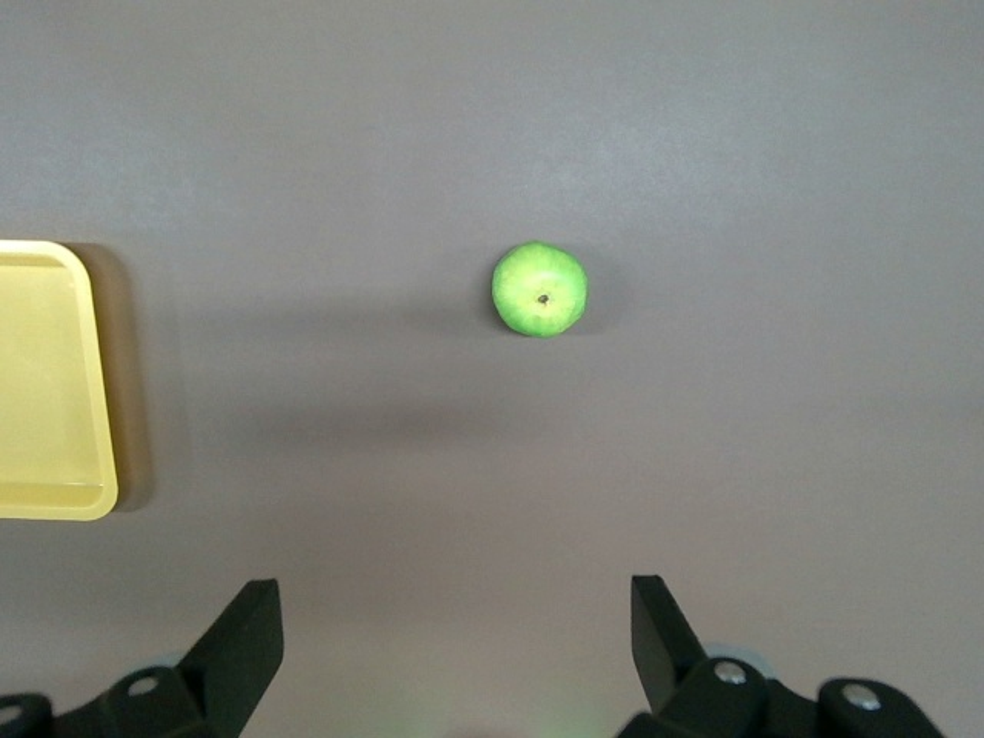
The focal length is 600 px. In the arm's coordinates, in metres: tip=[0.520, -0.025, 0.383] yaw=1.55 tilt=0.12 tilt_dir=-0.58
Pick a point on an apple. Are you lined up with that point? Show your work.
Apple: at (538, 286)
Spot straight below the gripper: (507, 344)
Offset right in the picture ≈ 0.027 m
Offset up in the picture ≈ 0.057 m
Picture right, in the arm's axes = (cos(yaw), sin(yaw)) = (cos(1.55), sin(1.55)) = (0.021, 1.000)
Picture up, in the arm's axes = (-sin(yaw), cos(yaw)) = (-1.000, 0.021)
Move = offset right · picture right + offset up · picture up = 0.027 · (0.021, 1.000) + 0.057 · (-1.000, 0.021) = (-0.056, 0.028) m
Target = tip + move = (0.520, -0.025) + (-0.056, 0.028) = (0.464, 0.003) m
Distance to move = √((-0.056)² + 0.028²) = 0.063 m
Lined up (within 0.02 m)? 0.063 ≥ 0.02, so no
